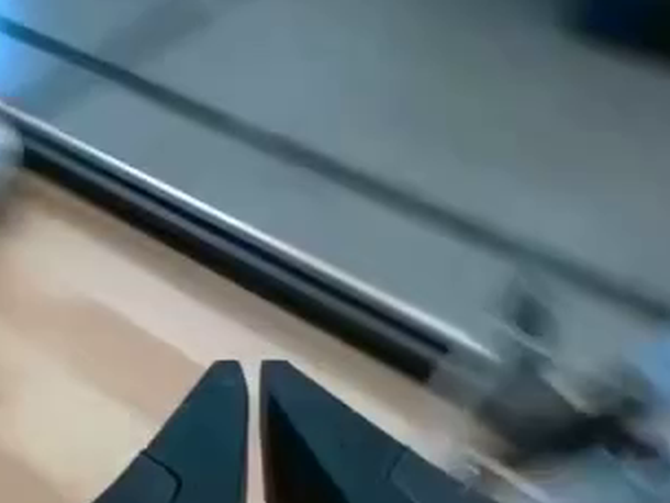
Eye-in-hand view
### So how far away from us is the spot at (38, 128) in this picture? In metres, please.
It's about 0.419 m away.

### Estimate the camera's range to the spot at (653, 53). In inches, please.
Looks like 93.6 in.

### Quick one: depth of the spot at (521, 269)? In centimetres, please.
165.5 cm from the camera.

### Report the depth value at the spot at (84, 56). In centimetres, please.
Depth: 201.9 cm.

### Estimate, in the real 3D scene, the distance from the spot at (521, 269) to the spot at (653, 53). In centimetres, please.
110.1 cm

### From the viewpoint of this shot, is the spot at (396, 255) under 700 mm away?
nope

